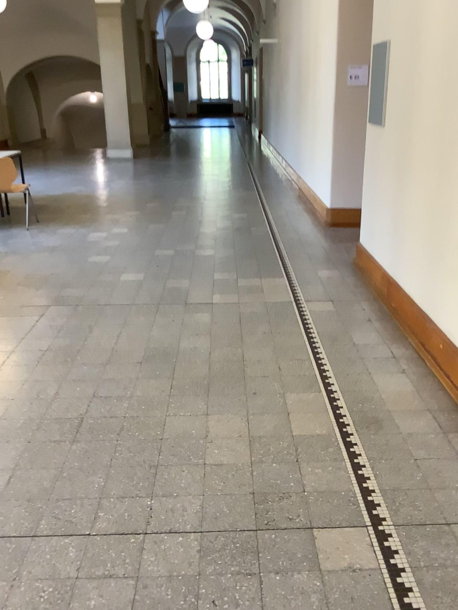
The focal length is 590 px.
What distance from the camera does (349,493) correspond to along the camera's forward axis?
2.33 meters

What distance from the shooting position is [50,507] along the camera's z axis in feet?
7.51

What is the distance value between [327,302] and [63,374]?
198cm

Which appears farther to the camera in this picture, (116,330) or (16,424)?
(116,330)

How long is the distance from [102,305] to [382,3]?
3.09 meters

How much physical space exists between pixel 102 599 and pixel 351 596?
2.58 feet

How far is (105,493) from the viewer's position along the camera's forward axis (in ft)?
7.74

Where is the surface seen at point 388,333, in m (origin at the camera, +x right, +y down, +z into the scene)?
(1.04, 0.19, 3.84)

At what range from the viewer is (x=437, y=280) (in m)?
3.36

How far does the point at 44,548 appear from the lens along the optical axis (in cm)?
209

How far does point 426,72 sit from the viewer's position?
3413 mm

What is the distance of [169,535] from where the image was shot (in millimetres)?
2141

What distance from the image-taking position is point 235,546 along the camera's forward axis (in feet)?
6.84

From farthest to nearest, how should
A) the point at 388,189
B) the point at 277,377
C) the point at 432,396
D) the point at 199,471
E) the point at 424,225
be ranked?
1. the point at 388,189
2. the point at 424,225
3. the point at 277,377
4. the point at 432,396
5. the point at 199,471

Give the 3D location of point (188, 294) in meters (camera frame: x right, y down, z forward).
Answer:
(-0.31, -0.08, 4.55)

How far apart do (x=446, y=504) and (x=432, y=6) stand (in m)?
2.71

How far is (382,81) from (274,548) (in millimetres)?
3596

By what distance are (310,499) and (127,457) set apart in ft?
2.66

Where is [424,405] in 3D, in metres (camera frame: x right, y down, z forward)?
(0.98, 0.50, 2.95)

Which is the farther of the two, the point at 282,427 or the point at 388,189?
the point at 388,189

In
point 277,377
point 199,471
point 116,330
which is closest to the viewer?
point 199,471

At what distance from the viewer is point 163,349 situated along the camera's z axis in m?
3.64

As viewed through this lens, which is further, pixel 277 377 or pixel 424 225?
pixel 424 225
